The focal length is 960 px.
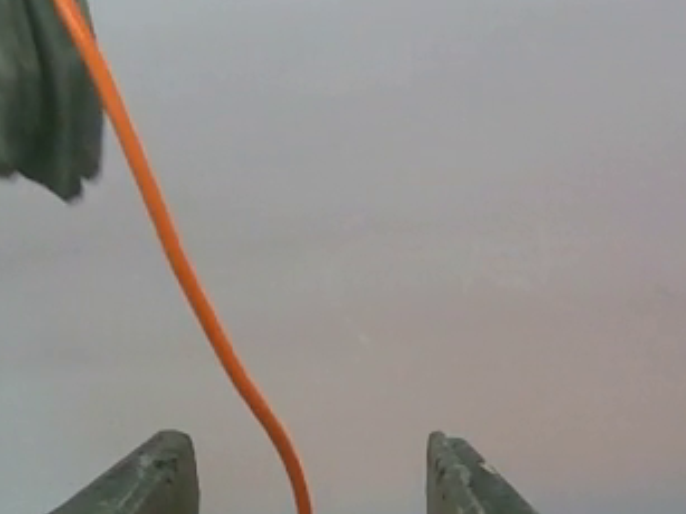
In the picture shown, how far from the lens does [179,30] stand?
0.627m

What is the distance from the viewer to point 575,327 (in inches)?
28.16

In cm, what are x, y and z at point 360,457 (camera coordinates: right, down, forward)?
(1.4, 15.7, 74.0)

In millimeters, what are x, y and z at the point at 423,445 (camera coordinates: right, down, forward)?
(63, 148, 740)

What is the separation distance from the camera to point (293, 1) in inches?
24.64

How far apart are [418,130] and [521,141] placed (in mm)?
72

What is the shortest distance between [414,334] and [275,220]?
134 millimetres

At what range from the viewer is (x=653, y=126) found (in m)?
0.667

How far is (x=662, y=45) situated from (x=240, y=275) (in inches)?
12.85

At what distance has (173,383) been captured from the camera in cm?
71.1

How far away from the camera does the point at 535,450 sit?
2.452 feet

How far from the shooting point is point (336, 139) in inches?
25.87

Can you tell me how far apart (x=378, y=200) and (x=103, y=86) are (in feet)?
1.845

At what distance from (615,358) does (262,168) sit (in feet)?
0.994

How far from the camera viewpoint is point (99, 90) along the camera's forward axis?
11.4 cm

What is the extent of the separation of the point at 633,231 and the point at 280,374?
27.7 centimetres

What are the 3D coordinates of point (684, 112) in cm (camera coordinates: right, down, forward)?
(23.4, -9.8, 66.5)

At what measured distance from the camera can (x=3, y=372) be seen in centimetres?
70.1
